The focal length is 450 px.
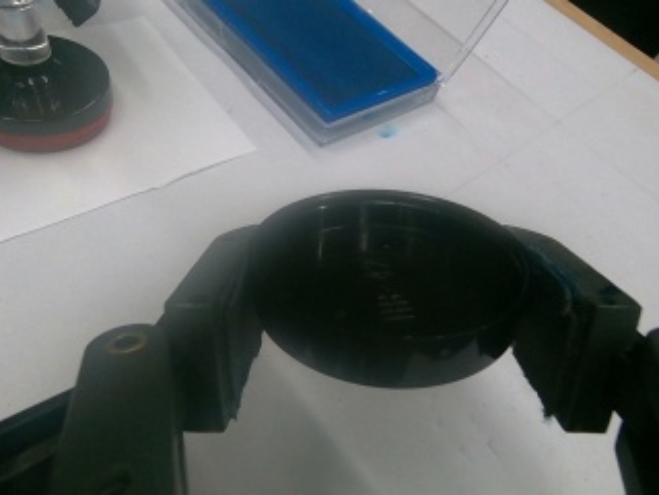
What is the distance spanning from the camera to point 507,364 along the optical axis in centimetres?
16.8

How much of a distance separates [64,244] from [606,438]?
20.4 cm

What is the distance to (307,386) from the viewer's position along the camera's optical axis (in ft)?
0.479

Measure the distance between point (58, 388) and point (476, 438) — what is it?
130mm

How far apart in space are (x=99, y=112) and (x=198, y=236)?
0.062m

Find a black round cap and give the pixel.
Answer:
(388, 289)

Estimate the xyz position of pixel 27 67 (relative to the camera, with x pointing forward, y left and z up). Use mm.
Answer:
(158, 105, 63)

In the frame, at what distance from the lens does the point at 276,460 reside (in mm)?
131

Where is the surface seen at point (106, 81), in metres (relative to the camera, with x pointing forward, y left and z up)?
(0.170, 0.084, 0.062)

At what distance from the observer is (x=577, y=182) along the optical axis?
24.5 centimetres

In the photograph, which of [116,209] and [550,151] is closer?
[116,209]

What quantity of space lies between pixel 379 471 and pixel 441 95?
8.17 inches

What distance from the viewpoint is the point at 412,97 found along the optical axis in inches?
9.32

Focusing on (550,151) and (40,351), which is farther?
(550,151)

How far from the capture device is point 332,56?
23.1 centimetres

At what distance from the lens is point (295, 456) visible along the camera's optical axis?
0.437 feet

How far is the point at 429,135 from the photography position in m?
0.237

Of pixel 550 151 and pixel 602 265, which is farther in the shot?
pixel 550 151
